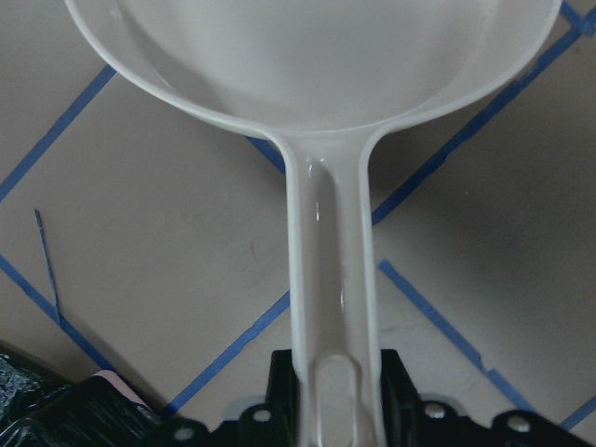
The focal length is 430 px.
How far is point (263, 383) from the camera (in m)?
0.372
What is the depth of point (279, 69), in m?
0.223
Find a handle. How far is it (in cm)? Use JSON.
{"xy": [336, 353], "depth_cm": 14.3}
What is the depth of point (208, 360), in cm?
37.4
